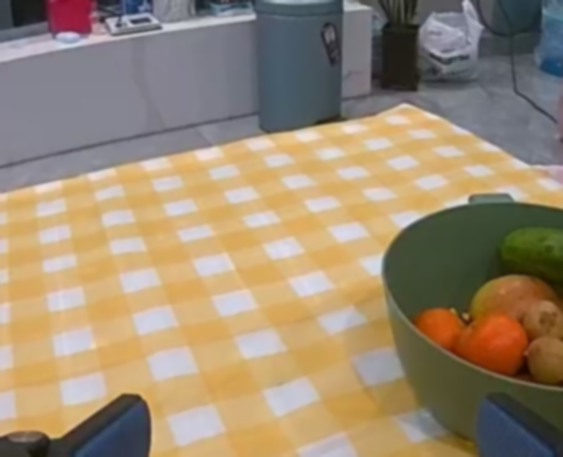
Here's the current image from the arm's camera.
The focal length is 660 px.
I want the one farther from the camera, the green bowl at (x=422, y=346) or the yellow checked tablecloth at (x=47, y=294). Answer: The yellow checked tablecloth.
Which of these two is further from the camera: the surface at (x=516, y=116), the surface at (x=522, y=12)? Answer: The surface at (x=522, y=12).
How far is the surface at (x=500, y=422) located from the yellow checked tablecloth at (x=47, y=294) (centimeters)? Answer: 45 centimetres.
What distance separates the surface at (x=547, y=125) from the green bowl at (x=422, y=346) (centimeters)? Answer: 187 centimetres.
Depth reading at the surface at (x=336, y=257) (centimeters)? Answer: 55 centimetres.
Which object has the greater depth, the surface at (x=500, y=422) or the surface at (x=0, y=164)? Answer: The surface at (x=0, y=164).
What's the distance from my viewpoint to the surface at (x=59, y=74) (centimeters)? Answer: 175 centimetres.
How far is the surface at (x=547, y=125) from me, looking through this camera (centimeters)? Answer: 198 centimetres.
